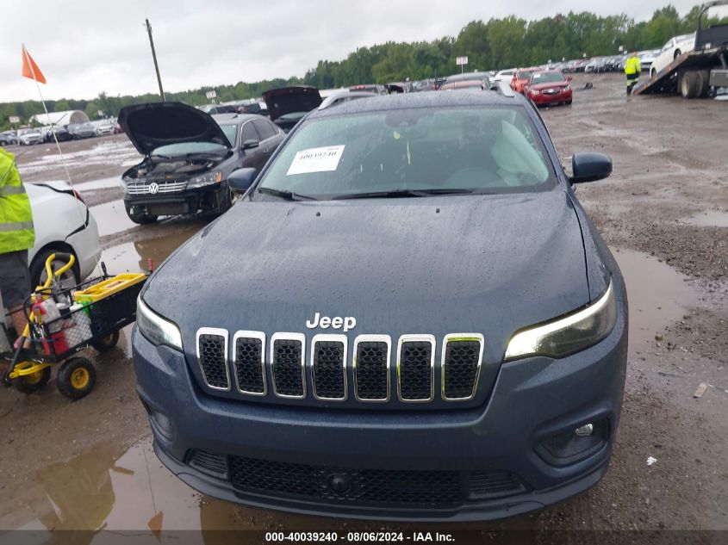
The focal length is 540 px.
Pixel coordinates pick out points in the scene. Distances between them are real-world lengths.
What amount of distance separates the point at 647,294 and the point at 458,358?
3355 mm

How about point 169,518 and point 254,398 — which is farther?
point 169,518

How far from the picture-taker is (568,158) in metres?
11.0

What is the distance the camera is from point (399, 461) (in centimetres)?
182

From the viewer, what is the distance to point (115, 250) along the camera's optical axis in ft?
24.4

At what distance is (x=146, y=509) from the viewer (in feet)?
8.51

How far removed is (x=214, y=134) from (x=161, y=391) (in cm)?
629

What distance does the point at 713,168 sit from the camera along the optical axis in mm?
8953

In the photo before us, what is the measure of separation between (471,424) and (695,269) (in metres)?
4.07

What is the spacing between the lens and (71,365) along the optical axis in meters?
3.67

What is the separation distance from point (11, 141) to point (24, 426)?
2146 inches

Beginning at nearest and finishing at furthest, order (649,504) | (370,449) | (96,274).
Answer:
(370,449), (649,504), (96,274)

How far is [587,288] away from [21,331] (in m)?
3.82

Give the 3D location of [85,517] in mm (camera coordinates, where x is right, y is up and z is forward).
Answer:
(-1344, -1186, 2596)

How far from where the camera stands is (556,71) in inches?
1039

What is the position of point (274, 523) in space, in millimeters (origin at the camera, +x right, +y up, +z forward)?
(-408, -1145, 2445)

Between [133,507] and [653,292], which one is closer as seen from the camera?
[133,507]

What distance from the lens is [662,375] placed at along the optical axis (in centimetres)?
332

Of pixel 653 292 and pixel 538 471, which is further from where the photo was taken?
pixel 653 292

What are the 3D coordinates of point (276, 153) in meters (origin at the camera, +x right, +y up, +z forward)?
(-0.58, 0.79, 3.58)

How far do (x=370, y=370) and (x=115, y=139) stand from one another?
4526 centimetres

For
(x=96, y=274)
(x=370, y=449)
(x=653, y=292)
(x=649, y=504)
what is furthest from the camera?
(x=96, y=274)

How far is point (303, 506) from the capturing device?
200cm
